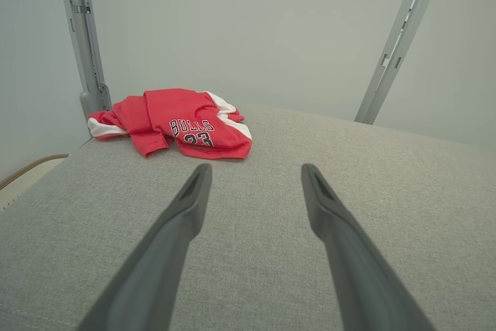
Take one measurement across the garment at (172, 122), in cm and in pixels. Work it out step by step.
Physical size ≈ 24.3 cm
Opposite edges: (87, 120), (245, 125)
Apparent size = sqrt((245 - 87)^2 + (125 - 120)^2) = 158 px
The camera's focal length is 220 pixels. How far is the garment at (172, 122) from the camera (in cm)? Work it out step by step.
Distance = focal length * physical size / apparent size = 220 * 24.3 / 158 = 33.8 cm
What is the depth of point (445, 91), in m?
0.745
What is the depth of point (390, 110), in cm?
80.9
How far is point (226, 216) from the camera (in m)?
0.242
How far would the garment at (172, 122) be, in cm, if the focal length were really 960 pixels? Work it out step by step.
Distance = focal length * physical size / apparent size = 960 * 24.3 / 158 = 147.6 cm
